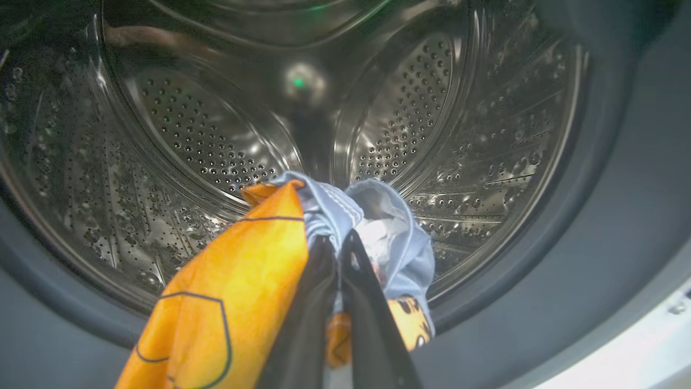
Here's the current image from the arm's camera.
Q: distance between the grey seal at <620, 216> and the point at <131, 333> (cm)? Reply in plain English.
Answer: The direct distance between the grey seal at <620, 216> and the point at <131, 333> works out to 28.2 cm.
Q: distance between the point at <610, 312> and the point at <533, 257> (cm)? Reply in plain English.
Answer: The direct distance between the point at <610, 312> and the point at <533, 257> works out to 4.8 cm.
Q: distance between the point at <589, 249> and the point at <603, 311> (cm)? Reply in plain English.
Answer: The direct distance between the point at <589, 249> and the point at <603, 311> works out to 3.1 cm.
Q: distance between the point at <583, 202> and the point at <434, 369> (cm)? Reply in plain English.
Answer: The direct distance between the point at <583, 202> and the point at <434, 369> works out to 15.0 cm.
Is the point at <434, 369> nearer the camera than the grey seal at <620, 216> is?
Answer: no
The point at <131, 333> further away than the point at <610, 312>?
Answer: yes
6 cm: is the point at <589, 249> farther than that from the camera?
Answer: yes
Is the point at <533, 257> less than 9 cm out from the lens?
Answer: no
